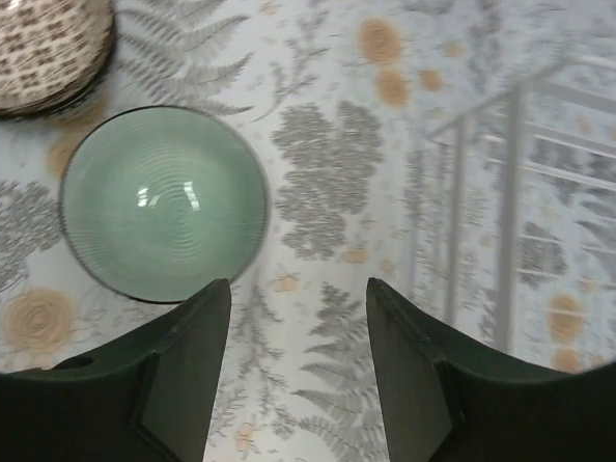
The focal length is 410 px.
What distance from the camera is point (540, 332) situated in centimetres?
35.2

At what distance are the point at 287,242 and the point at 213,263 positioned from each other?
0.064 metres

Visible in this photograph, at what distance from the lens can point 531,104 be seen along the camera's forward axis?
37.7cm

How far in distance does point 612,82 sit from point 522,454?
1.586ft

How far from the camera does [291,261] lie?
30.1 centimetres

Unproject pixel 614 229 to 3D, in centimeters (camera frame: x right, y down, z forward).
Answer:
(29.1, -0.1, 38.8)

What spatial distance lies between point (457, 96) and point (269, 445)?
12.59 inches

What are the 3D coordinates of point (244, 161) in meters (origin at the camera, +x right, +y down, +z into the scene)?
(-0.040, -0.043, 0.253)

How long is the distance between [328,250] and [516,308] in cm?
17.6

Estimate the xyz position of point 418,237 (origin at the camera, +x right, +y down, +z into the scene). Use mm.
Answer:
(89, 5, 331)

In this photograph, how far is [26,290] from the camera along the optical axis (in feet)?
0.830

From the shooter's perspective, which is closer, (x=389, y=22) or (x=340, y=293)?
(x=340, y=293)

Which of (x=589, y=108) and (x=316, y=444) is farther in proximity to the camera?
(x=589, y=108)

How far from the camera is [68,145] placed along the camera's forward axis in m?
0.269

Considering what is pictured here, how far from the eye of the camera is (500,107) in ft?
1.206

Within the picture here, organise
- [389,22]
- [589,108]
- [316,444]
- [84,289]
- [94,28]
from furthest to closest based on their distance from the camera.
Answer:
[589,108]
[389,22]
[316,444]
[84,289]
[94,28]

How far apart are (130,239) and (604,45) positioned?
47.6 cm

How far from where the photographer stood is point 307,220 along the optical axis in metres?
0.308

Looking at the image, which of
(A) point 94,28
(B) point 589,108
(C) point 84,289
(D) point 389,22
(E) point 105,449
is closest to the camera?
(E) point 105,449

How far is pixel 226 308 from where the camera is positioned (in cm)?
14.1

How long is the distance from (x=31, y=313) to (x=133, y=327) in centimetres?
6.2

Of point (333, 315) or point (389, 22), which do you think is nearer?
point (333, 315)

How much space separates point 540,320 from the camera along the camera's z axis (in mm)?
354
